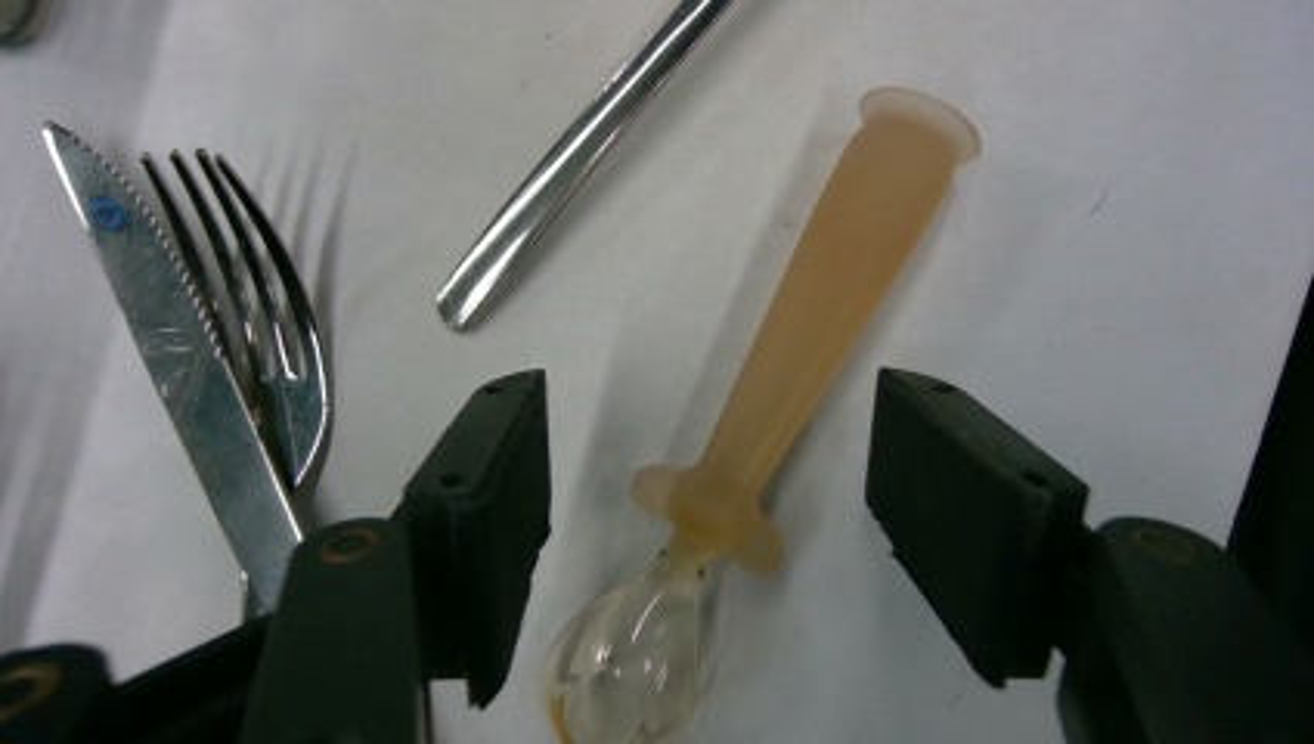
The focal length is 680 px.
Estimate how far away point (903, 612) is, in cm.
12.1
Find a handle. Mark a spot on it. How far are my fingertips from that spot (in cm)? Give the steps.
Where the fingertips would meet: at (713, 417), depth ≈ 11.4 cm
Handle: at (915, 141), depth ≈ 11.2 cm
Ahead = object depth − fingertip depth = 11.2 − 11.4 = -0.2 cm
Right of the fingertips ≈ 3.4 cm
Down from the fingertips ≈ -4.6 cm
Total distance = √(ahead² + right² + down²) = √((-0.2)² + 3.4² + (-4.6)²) = 5.7 cm
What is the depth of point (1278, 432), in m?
0.115
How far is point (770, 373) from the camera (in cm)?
11.5
